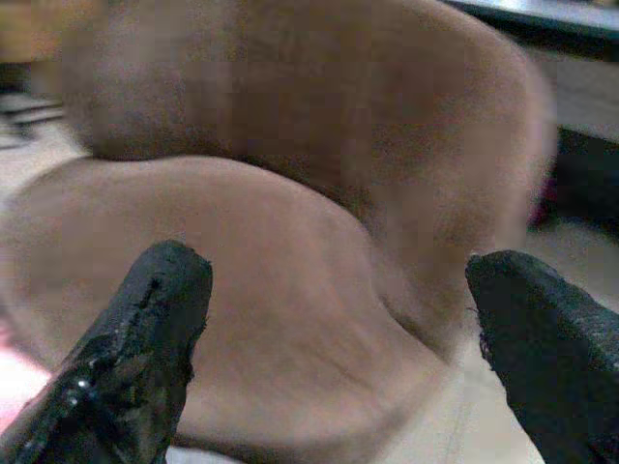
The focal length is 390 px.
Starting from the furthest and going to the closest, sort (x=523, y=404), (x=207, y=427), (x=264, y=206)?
1. (x=264, y=206)
2. (x=207, y=427)
3. (x=523, y=404)

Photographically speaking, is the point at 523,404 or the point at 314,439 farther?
the point at 314,439

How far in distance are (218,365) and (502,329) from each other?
16.04 inches

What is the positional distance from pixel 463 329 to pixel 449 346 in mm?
37

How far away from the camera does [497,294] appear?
9.2cm

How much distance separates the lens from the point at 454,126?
53.6 cm

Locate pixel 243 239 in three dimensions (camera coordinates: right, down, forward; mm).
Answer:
(-102, 15, 610)

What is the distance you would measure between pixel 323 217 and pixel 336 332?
0.268 metres

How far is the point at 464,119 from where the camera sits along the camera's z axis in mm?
526

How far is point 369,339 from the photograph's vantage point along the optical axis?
20.39 inches

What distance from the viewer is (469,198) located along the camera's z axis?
467 millimetres

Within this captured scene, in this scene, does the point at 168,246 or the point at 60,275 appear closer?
the point at 168,246

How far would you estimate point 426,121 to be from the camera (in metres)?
0.588

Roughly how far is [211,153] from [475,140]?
0.563m

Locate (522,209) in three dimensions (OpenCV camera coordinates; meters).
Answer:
(0.242, -0.023, 0.445)

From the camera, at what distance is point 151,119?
0.787 m

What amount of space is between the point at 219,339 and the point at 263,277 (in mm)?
114

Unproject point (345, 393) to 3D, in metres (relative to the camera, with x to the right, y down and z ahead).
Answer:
(0.043, 0.191, 0.459)

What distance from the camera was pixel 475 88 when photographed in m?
0.544

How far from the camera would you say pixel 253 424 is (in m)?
0.419

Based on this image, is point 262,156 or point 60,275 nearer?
point 60,275

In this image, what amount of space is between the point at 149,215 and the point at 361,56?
44.8cm

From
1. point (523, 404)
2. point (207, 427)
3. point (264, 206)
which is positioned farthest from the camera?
point (264, 206)
